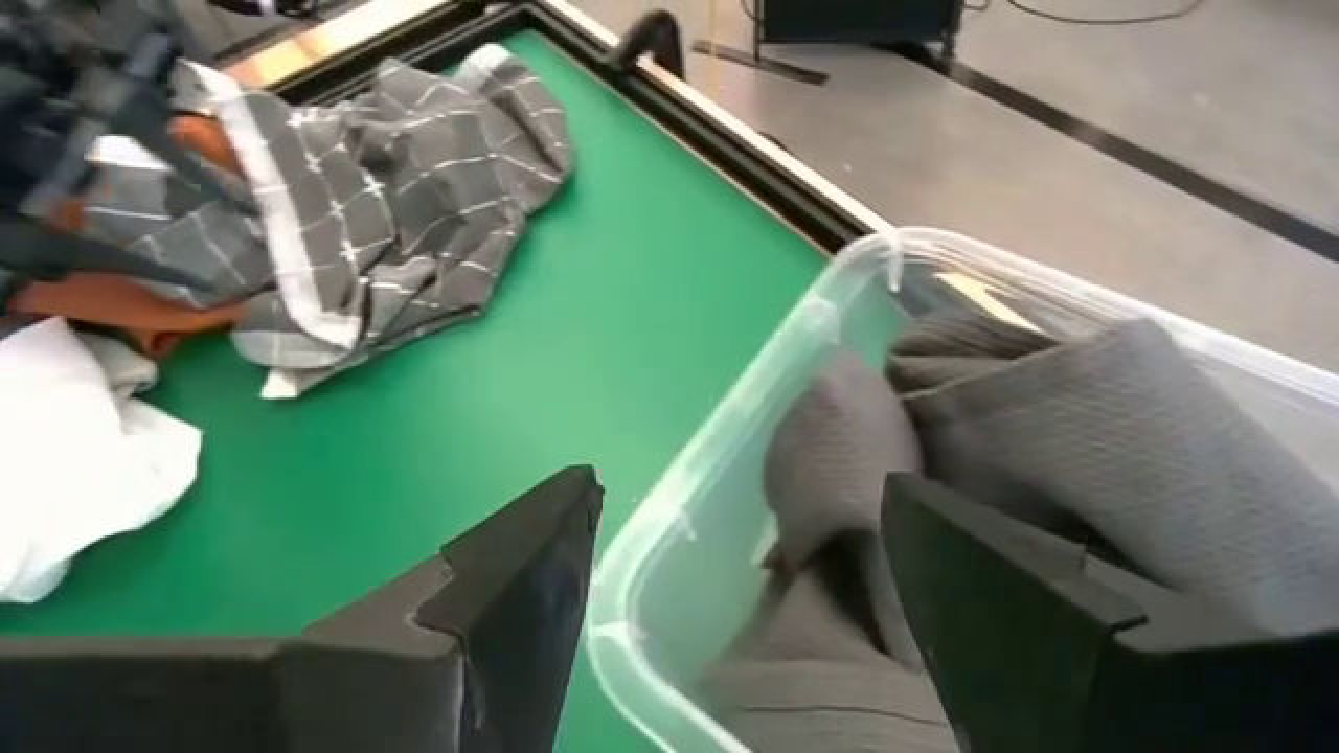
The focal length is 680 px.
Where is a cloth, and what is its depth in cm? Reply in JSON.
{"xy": [1095, 421], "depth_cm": 18.3}
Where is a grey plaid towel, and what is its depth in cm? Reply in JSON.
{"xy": [402, 176], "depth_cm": 43.0}
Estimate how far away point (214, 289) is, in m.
0.43
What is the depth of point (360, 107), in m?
0.45
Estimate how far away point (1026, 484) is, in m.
0.20
